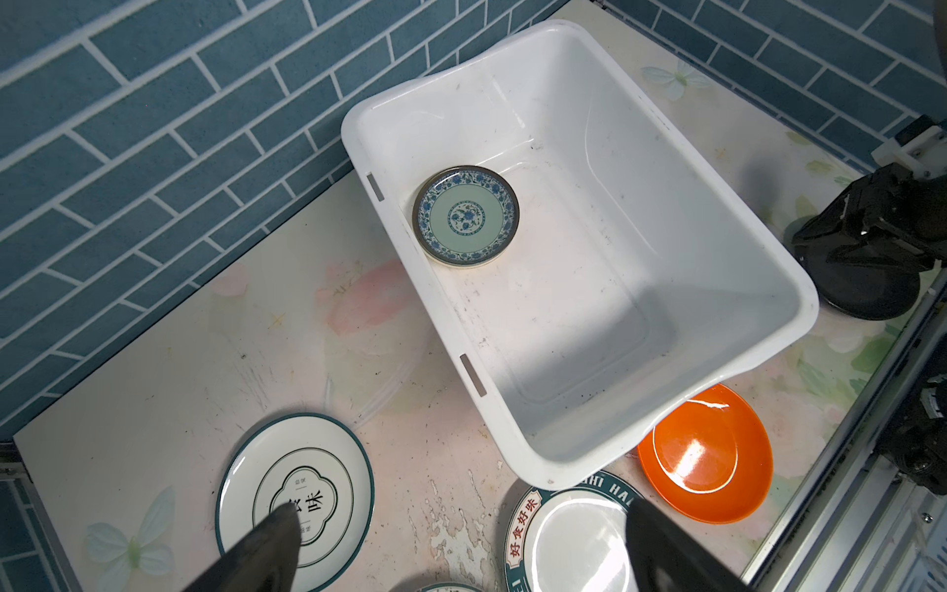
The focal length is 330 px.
How far must I translate sideways so my jaws align with the white plastic bin at (x=590, y=307) (cm)? Reply in plain English.
Answer:
With respect to the gripper tips, the lateral displacement of the white plastic bin at (x=590, y=307) is 18.1 centimetres to the right.
Looking at the image, does the blue-green patterned plate at (x=465, y=215) sit to the right of the end effector?
Answer:
yes
How far to the left or right of where the gripper is pointing is the orange plate at (x=707, y=457) (cm)? Reply in plain English.
Answer:
Centering the tool tip on the orange plate at (x=707, y=457) calls for a sideways translation of 29.8 centimetres to the right.
Is the white black-rimmed plate at (x=307, y=462) positioned less than 50 centimetres from the arm's fingertips?
Answer:
yes
tcp to the blue-green patterned plate at (x=465, y=215) along the approach axis, how far
(Unit: cm) Reply in plain English.
Answer:
The fingertips would draw level with the blue-green patterned plate at (x=465, y=215) after a forward move of 42.7 centimetres.
